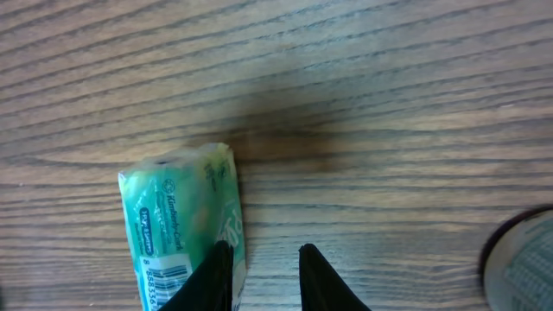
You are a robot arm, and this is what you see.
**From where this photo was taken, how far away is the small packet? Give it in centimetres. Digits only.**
8.2

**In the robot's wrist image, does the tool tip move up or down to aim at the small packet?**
up

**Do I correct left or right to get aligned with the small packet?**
left

